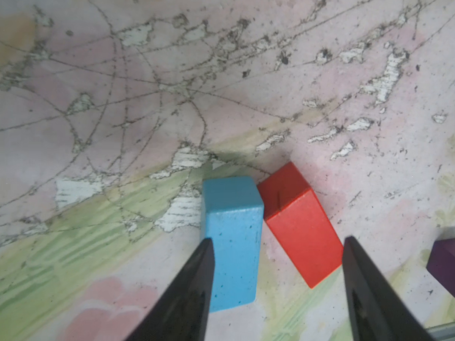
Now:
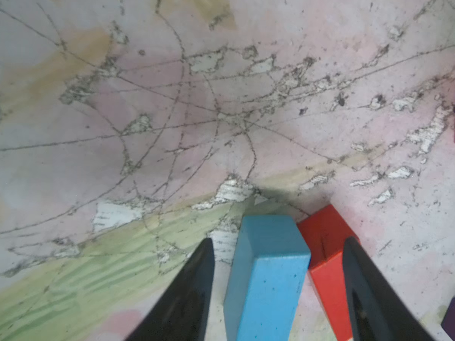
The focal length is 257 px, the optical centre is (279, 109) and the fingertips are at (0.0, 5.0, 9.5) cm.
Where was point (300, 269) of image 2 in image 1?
[255, 220]
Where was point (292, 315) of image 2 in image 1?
[257, 265]
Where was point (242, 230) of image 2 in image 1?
[203, 193]
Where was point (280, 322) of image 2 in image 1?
[244, 271]
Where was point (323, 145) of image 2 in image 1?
[273, 105]
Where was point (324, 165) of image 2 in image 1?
[277, 124]
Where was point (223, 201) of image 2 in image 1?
[180, 168]
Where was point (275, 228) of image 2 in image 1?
[232, 188]
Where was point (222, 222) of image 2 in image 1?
[183, 188]
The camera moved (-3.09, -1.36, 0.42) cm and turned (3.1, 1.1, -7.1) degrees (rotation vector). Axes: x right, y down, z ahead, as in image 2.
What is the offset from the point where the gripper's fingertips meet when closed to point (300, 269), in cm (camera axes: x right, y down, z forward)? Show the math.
Same point in image 1: (255, 220)
Lens distortion: small
Corrected for the turn = (255, 220) rotated by (-3.1, -1.1, 7.1) degrees = (235, 233)
Disparity in x = 235 - 300 = -65 px
Pixels from centre = 235 - 279 = -44 px
Depth = (focal length · move right - pixels from centre · move ahead) / disparity = (257 · (-3.09) - (-44) · 0.42) / (-65) = (-794.13 - (-18.48)) / (-65) = -775.65 / (-65) = 11.9 cm
Right of the camera ≈ 1.0 cm
Down from the camera ≈ 7.0 cm
Offset = (right, down, depth) - fingertips = (1.0, 7.0, 11.9) - (0.0, 5.0, 9.5) = (1.0, 2.0, 2.4) cm
Between the fingers? no
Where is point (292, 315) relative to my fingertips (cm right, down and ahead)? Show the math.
Same point in image 1: (257, 265)
Lens distortion: small
Corrected for the turn = (257, 265) rotated by (-3.1, -1.1, 7.1) degrees = (230, 281)
Disparity in x = 230 - 292 = -62 px
Pixels from centre = 230 - 279 = -49 px
Depth = (focal length · move right - pixels from centre · move ahead) / disparity = (257 · (-3.09) - (-49) · 0.42) / (-62) = (-794.13 - (-20.58)) / (-62) = -773.55 / (-62) = 12.5 cm
Right of the camera ≈ 0.6 cm
Down from the camera ≈ 9.5 cm
Offset = (right, down, depth) - fingertips = (0.6, 9.5, 12.5) - (0.0, 5.0, 9.5) = (0.6, 4.5, 3.0) cm
Between the fingers? no
